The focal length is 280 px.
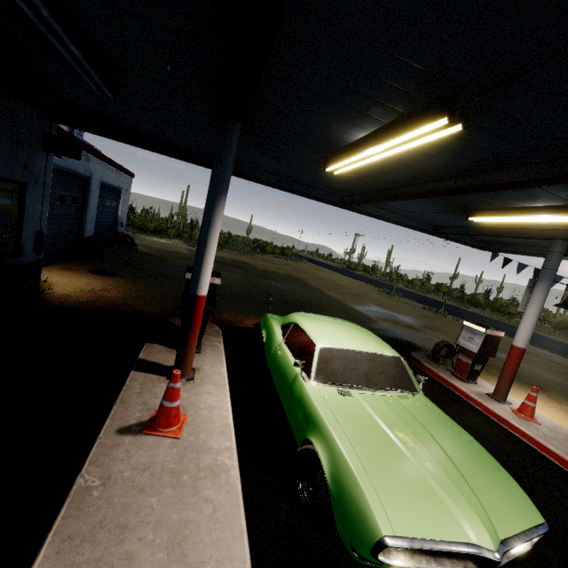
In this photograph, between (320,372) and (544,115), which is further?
(320,372)

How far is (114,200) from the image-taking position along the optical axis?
14.9 metres

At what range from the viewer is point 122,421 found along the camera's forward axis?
10.9ft

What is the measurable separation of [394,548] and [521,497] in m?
1.48

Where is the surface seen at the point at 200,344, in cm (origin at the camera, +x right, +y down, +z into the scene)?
(-160, 116, 541)

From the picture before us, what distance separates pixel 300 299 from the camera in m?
14.1

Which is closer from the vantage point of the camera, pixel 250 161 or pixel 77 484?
pixel 77 484

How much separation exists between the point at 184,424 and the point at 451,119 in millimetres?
4310

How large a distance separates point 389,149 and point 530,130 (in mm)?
1479

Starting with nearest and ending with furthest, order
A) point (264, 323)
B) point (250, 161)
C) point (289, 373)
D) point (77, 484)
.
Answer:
1. point (77, 484)
2. point (289, 373)
3. point (264, 323)
4. point (250, 161)

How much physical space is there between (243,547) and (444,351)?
10717mm

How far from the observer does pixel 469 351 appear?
735cm

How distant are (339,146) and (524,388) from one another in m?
9.21

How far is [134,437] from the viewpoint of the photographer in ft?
10.2

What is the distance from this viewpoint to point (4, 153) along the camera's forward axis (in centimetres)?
517

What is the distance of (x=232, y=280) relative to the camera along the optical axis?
14750 mm

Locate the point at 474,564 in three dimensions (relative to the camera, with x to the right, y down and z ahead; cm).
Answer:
(147, 217, 220)

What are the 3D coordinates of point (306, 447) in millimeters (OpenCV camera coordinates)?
(236, 1707, 2961)

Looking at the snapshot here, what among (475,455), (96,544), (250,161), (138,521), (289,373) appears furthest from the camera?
(250,161)

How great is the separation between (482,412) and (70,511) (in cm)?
750

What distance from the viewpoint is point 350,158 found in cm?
459

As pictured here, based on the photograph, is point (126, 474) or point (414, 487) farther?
point (126, 474)

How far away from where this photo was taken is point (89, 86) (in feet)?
15.1
